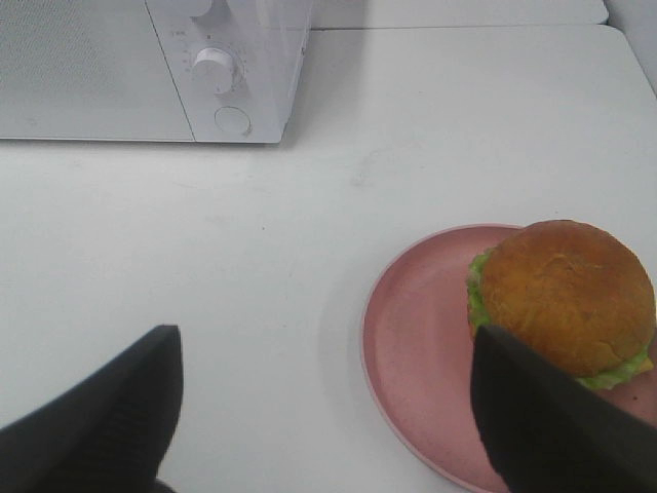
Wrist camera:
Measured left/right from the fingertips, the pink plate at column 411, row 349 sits 7 cm right.
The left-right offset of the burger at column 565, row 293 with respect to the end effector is 13 cm right.
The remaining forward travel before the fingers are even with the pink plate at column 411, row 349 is 22 cm.
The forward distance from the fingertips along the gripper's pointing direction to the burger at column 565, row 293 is 15 cm.
